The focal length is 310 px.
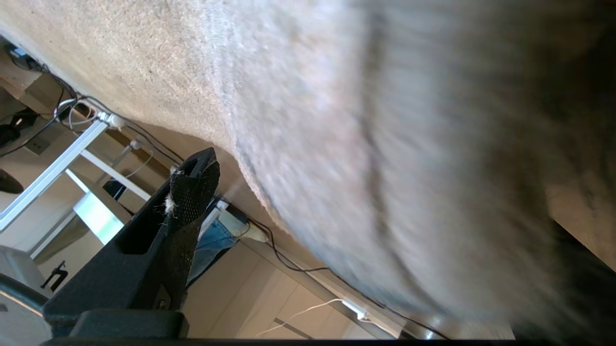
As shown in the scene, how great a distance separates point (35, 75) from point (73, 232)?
1.105 meters

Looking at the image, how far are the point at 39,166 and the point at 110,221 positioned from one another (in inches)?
50.20

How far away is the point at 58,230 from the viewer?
6.453ft

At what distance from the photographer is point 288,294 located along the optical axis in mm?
3103

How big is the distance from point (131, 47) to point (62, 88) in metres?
1.503

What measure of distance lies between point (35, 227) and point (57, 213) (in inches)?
5.67

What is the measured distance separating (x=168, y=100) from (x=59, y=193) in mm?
2159

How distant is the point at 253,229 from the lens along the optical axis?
157.2 centimetres

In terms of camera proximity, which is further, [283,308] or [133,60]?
[283,308]

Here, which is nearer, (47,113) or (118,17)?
(118,17)

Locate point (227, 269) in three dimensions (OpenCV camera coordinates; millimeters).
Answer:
(-669, 768, 2631)

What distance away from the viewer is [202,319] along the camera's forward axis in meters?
2.533

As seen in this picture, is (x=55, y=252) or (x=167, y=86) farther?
(x=55, y=252)

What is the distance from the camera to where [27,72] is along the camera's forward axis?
1.345 m

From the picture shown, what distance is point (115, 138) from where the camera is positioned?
2.326 metres

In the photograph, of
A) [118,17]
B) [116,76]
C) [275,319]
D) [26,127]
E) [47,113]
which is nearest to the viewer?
[118,17]

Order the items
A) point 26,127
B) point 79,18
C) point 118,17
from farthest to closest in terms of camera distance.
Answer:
point 26,127, point 79,18, point 118,17

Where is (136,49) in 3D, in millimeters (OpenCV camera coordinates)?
(-151, -115, 275)

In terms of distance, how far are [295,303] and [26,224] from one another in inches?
90.03

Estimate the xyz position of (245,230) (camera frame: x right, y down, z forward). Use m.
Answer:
(-0.310, 0.258, 1.562)

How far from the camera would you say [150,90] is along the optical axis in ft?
1.277

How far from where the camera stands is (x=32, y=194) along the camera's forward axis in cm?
112.3

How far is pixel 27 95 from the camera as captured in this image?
4.466ft
